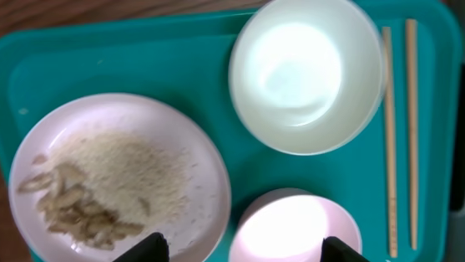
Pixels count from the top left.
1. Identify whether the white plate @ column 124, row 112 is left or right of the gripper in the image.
left
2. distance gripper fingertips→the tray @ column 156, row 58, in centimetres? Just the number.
19.4
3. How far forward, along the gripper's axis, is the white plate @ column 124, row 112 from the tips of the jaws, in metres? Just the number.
0.152
